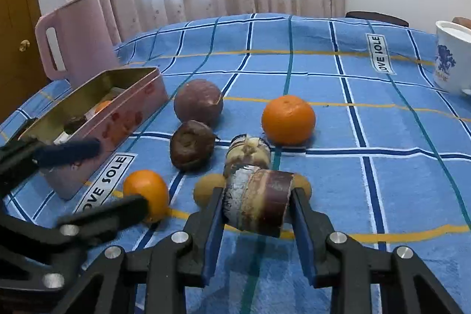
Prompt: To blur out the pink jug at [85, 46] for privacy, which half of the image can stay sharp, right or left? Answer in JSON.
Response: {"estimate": "right"}

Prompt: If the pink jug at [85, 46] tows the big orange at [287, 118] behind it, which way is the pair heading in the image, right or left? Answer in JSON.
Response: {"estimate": "left"}

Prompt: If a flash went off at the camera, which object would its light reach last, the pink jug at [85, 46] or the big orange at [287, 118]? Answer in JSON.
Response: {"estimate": "the pink jug"}

